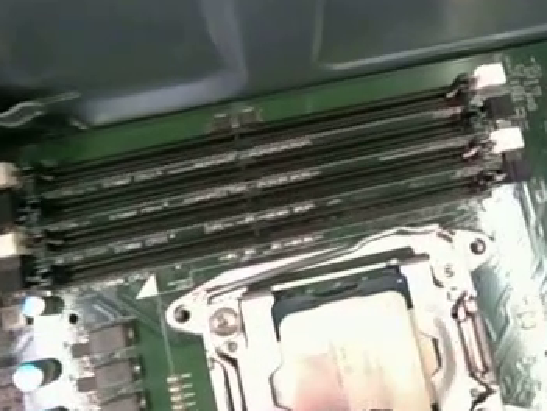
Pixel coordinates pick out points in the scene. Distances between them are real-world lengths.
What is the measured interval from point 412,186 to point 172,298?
8.2 centimetres

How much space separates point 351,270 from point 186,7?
9.0 centimetres

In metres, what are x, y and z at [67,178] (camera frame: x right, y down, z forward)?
(-0.063, -0.008, 0.195)

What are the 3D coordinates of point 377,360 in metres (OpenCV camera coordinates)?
(0.031, 0.045, 0.180)

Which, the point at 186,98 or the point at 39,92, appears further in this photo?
the point at 186,98

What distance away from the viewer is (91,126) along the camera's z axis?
200 mm

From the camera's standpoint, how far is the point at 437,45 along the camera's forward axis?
0.194 m

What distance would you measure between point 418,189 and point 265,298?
0.058 metres

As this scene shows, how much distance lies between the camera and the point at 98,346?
0.185m

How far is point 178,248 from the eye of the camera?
192mm

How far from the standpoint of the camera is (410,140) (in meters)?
0.194

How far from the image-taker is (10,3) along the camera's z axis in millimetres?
128

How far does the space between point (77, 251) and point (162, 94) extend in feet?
0.178

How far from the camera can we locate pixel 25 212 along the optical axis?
0.184 m

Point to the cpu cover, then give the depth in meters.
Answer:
(242, 354), 0.185 meters

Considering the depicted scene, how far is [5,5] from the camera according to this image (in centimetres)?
12.9
